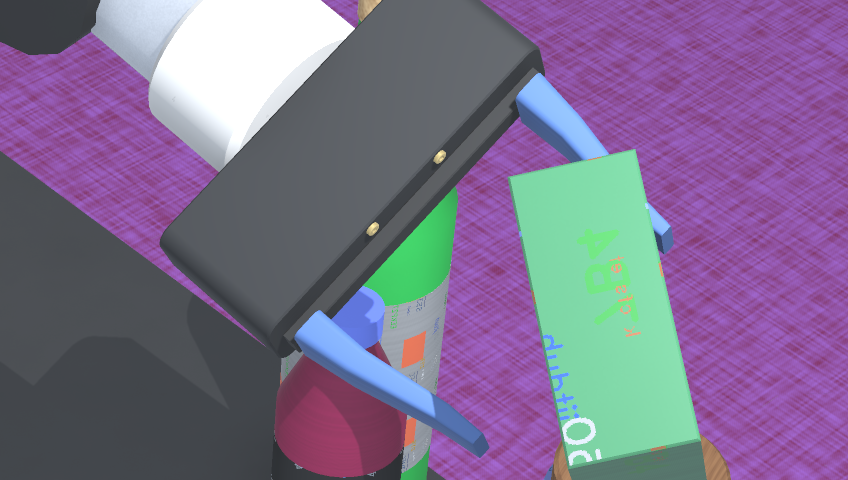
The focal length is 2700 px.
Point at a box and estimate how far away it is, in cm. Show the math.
Pixel: (606, 322)
Endpoints: (541, 341), (671, 314)
Size in the image = √((671 − 541)² + (341 − 314)²) = 133 px
True size ≈ 4.0 cm
Distance from the camera = focal length × true size / size in the image = 2700 × 4.0 / 133 = 81.2 cm
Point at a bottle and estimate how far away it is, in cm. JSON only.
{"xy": [338, 413], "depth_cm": 118.3}
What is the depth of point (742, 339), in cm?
271.2
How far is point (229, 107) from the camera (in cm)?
92.2
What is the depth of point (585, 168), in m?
0.84
